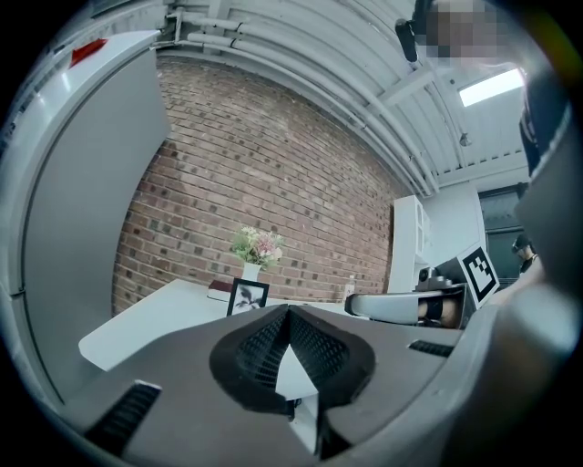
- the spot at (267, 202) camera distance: 82cm
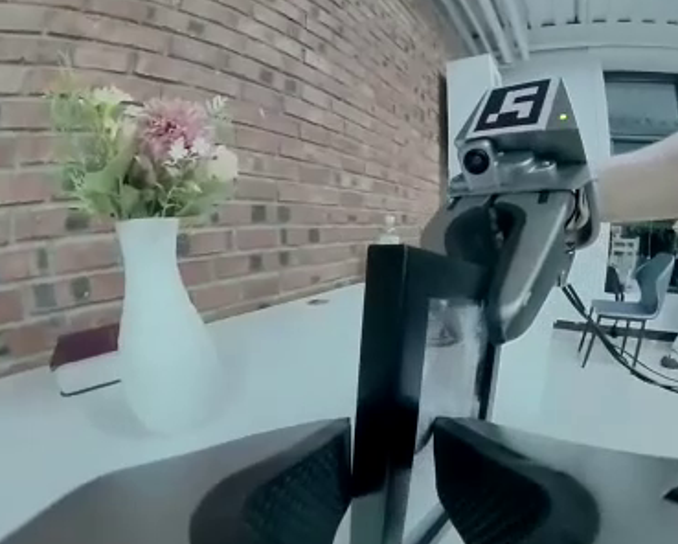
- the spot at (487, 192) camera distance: 17cm
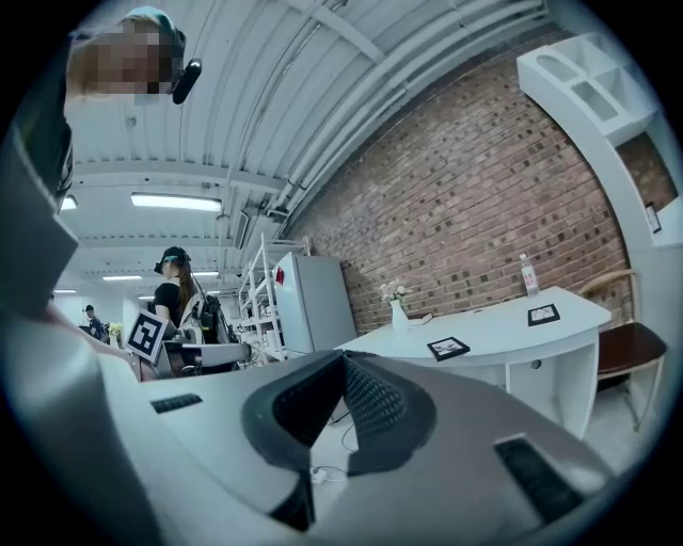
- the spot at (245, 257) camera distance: 351cm
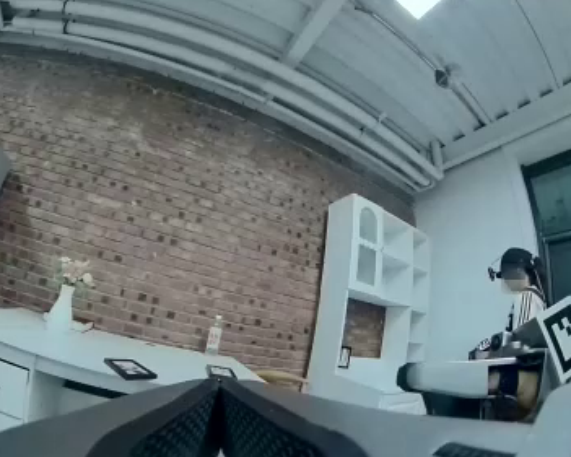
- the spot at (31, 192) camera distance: 91cm
